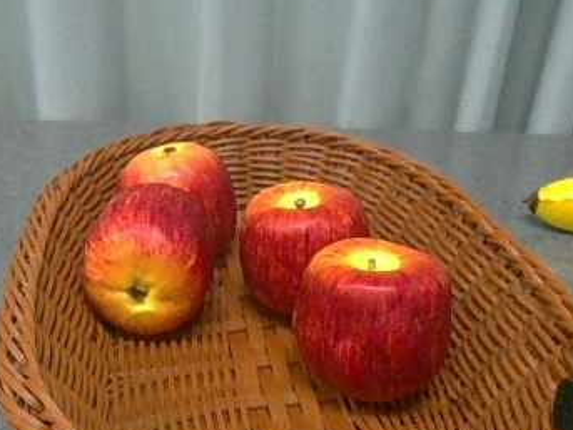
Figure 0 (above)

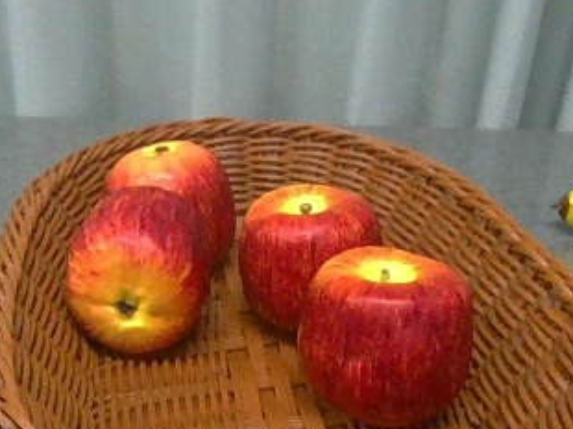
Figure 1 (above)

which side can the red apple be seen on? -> right
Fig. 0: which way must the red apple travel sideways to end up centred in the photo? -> right
